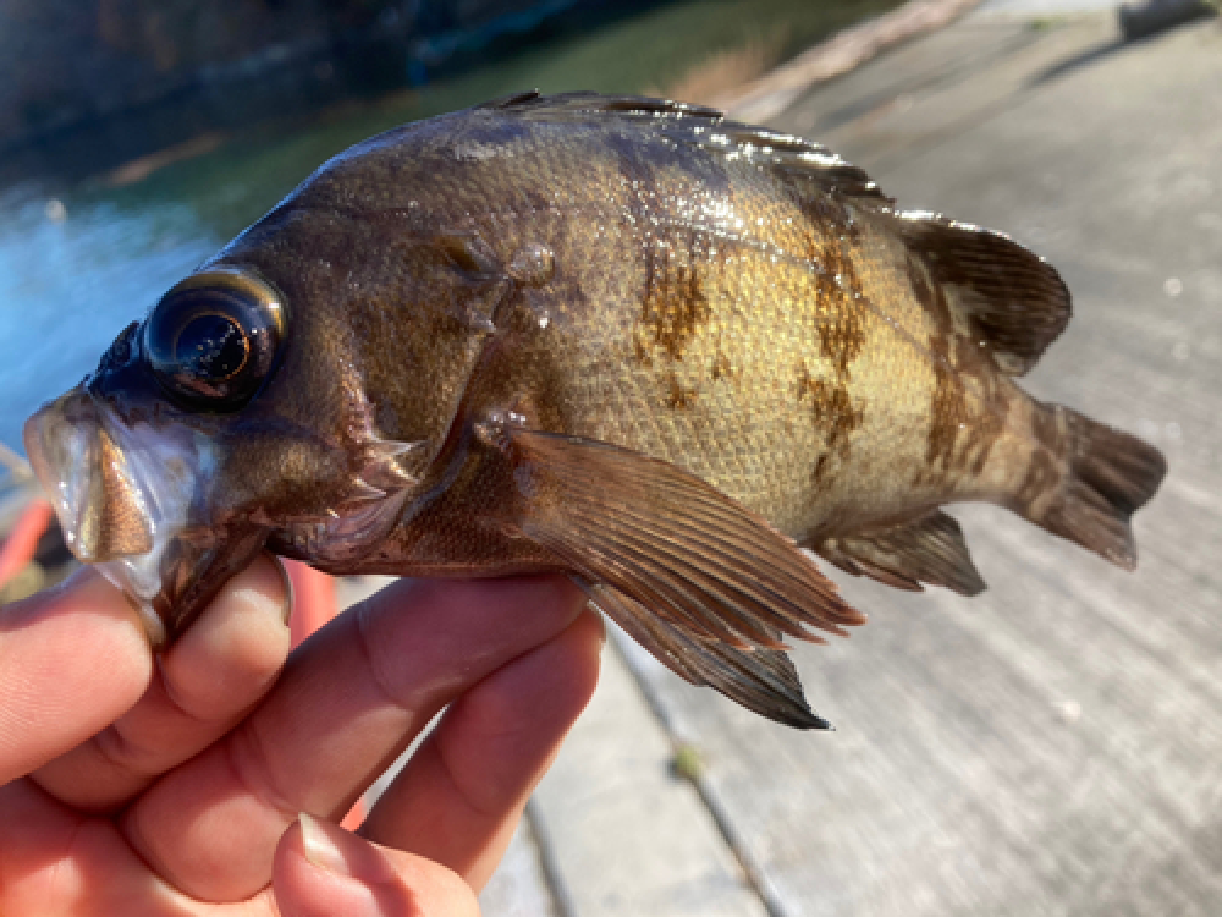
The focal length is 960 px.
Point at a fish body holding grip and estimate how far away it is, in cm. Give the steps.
Position in the image: (595, 387)
Edges: (47, 407), (1162, 465)
Size in pixels = sqrt((1162 - 47)**2 + (465 - 407)**2) = 1117 px
Actual size ~ 16.0 cm
Distance = focal length * actual size / size in pixels = 960 * 16.0 / 1117 = 13.8 cm
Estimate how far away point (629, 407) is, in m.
0.139
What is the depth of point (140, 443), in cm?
13.0
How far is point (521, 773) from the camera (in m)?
0.175
